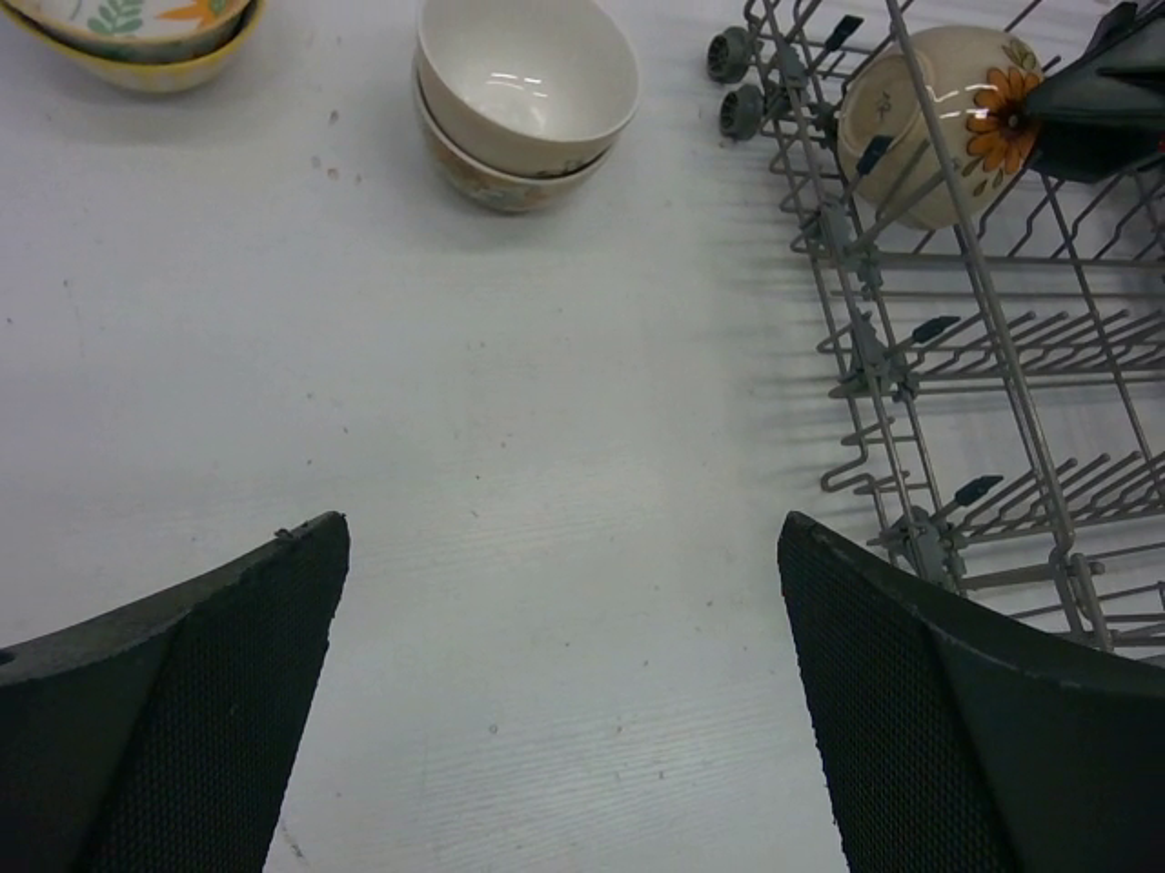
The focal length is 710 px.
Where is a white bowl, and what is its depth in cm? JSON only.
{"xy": [528, 80], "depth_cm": 40.2}
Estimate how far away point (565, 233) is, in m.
0.434
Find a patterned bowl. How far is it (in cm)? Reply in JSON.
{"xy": [172, 40], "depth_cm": 33.2}
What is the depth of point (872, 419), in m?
0.464
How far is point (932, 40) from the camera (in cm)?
39.1
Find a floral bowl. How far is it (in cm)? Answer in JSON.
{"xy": [980, 71], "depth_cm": 38.1}
